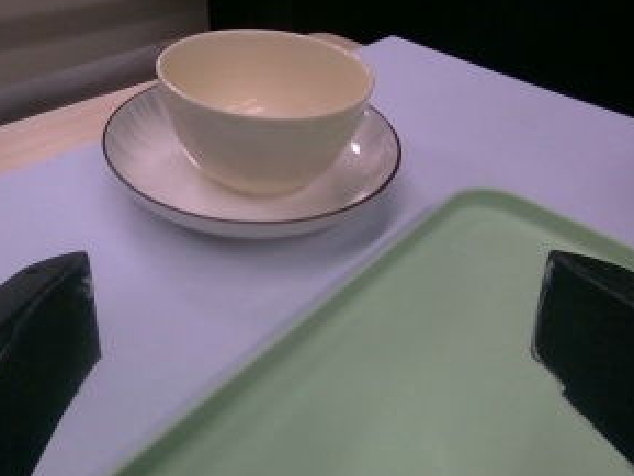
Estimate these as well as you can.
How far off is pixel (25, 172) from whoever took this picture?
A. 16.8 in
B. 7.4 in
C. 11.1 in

C.

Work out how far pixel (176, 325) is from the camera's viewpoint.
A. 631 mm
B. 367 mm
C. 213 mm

C.

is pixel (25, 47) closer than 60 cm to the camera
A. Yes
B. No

B.

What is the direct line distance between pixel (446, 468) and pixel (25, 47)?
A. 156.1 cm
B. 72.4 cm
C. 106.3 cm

A.

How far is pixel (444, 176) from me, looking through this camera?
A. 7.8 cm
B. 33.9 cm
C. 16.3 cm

B.

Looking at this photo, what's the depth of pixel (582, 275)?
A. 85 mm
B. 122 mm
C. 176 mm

A.

